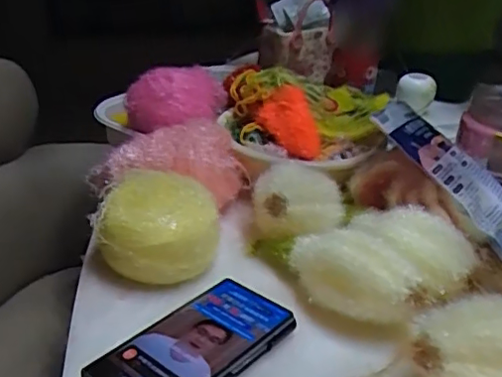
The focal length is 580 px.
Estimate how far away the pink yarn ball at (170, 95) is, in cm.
73.4
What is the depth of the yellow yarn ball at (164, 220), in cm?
53.2
